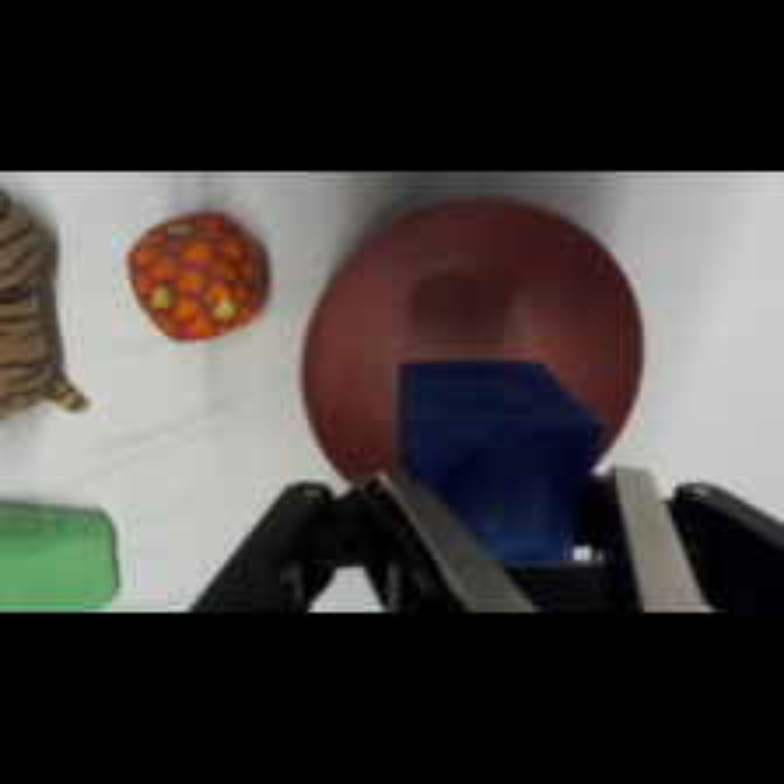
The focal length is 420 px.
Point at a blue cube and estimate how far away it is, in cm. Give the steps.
Pixel: (505, 446)
Edges: (404, 463), (593, 463)
Size in the image = 593 - 404 = 189 px
Physical size ≈ 5.2 cm
Distance from the camera = focal length × physical size / size in the image = 420 × 5.2 / 189 = 11.6 cm
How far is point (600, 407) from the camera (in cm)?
24.1
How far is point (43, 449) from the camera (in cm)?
28.9
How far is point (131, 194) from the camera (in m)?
0.238
